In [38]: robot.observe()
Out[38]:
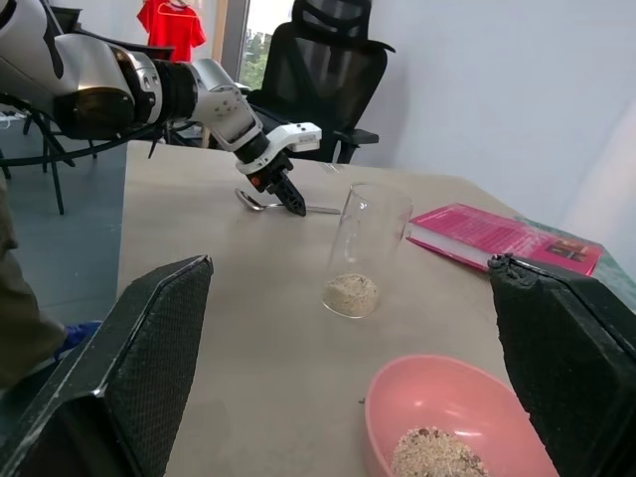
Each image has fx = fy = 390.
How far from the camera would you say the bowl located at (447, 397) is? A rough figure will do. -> 30 cm
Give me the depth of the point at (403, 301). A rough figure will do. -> 45 cm
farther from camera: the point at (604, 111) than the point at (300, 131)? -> yes
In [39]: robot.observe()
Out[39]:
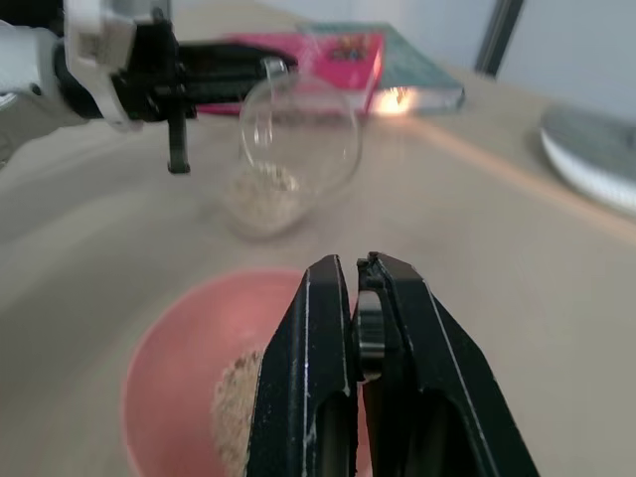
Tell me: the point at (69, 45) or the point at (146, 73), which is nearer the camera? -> the point at (69, 45)
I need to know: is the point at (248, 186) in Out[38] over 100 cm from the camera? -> no
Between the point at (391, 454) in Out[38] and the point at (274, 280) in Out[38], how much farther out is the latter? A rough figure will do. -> 17 cm
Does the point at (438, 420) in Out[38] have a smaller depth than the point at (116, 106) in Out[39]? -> no
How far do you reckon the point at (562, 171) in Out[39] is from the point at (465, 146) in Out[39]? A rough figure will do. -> 10 cm
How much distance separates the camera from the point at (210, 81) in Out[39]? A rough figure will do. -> 25 cm
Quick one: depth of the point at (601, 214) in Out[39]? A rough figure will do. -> 37 cm
